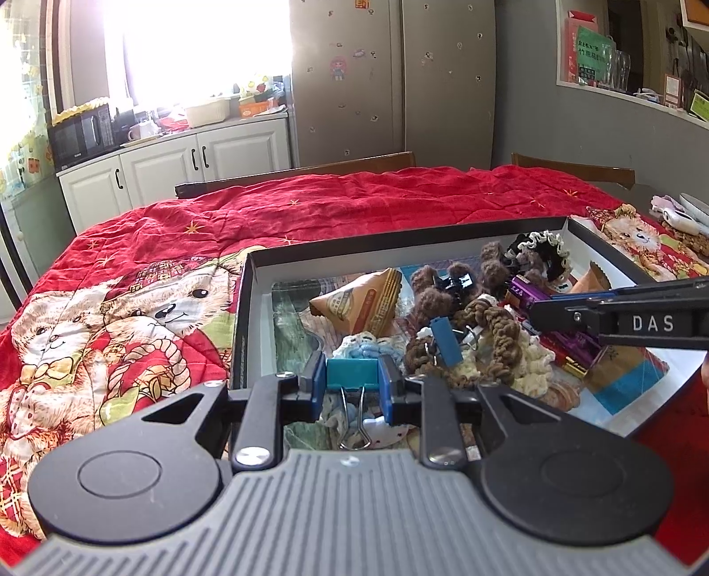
Say how much deeper the surface at column 585, row 97 sits than the surface at column 552, row 239. Use centimeters. A rough figure will do. Return JSON. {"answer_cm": 63}
Say how much deeper the surface at column 165, row 106 sits than the surface at column 170, row 405. Use centimeters. A rough figure will do. Return JSON. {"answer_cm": 146}
Say how much deeper the surface at column 275, row 134 sits than the surface at column 465, row 46. Use centimeters. A rough figure will do. Return JSON. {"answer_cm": 39}
From the camera, how far is the surface at column 153, row 81? Use centimeters. A rough figure will do. Return JSON. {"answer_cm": 151}
